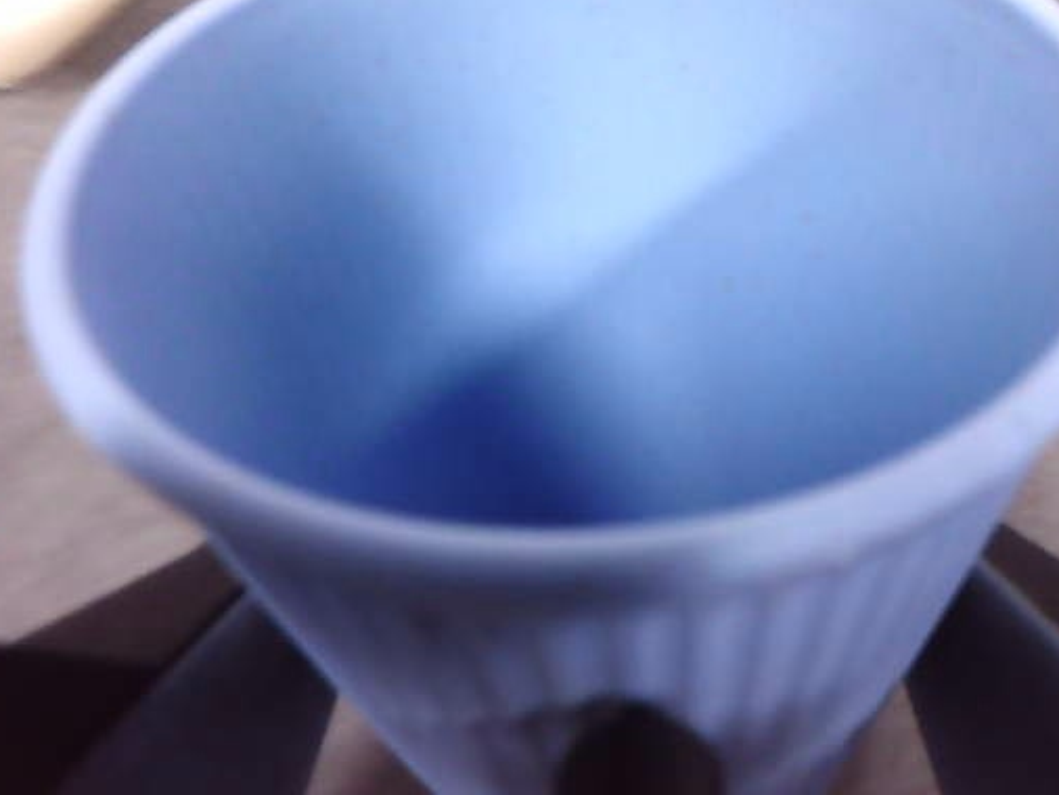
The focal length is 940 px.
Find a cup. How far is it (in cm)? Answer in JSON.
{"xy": [597, 287], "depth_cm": 12.7}
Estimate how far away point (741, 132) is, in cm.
11.3
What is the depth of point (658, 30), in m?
0.11
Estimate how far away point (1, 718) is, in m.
0.05
